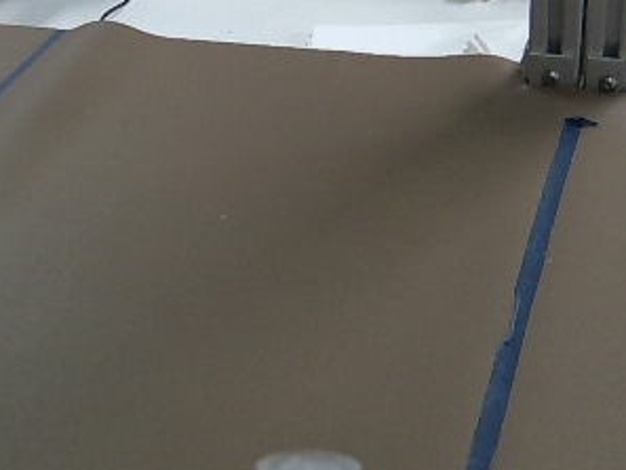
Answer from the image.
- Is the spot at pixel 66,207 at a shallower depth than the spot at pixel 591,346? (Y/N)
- N
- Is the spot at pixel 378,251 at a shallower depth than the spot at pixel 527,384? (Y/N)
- N
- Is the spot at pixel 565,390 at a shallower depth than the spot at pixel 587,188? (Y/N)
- Y
